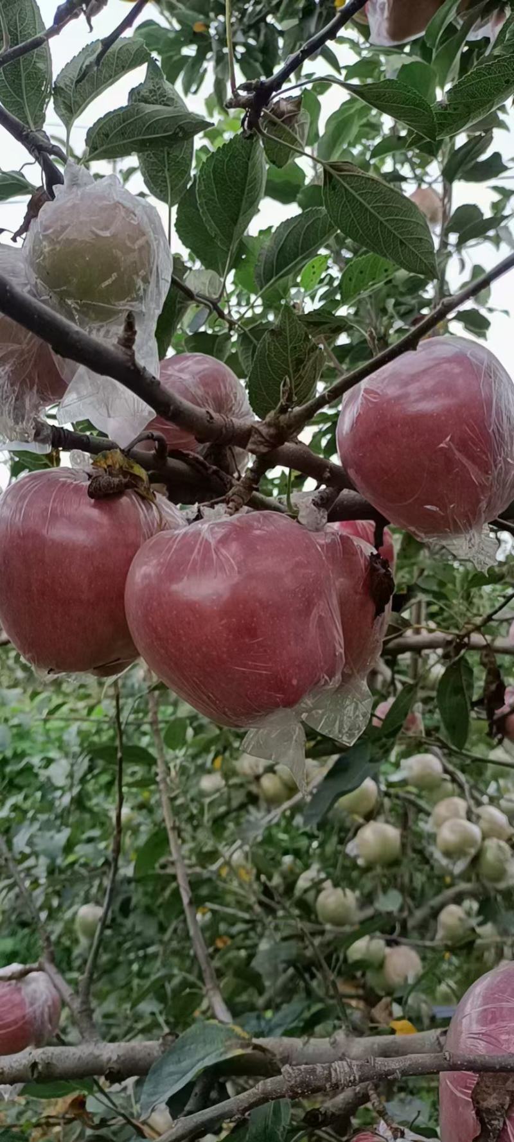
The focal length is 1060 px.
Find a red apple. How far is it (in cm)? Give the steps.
Position in the image: (236, 614)
Opposite edges: (137, 557), (338, 674)
Apparent span = sqrt((338 - 137)^2 + (674 - 557)^2) = 233 px
True span: about 8.4 cm
Depth = focal length * true span / apparent span = 1060 * 8.4 / 233 = 38.2 cm
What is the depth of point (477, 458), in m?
0.432
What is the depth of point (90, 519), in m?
0.415
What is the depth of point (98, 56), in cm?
44.3
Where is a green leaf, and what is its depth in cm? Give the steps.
Position in the image: (173, 159)
Opposite edges: (152, 60), (171, 205)
Apparent span = sqrt((171 - 152)^2 + (205 - 60)^2) = 146 px
True span: about 6.9 cm
Depth = focal length * true span / apparent span = 1060 * 6.9 / 146 = 50.1 cm
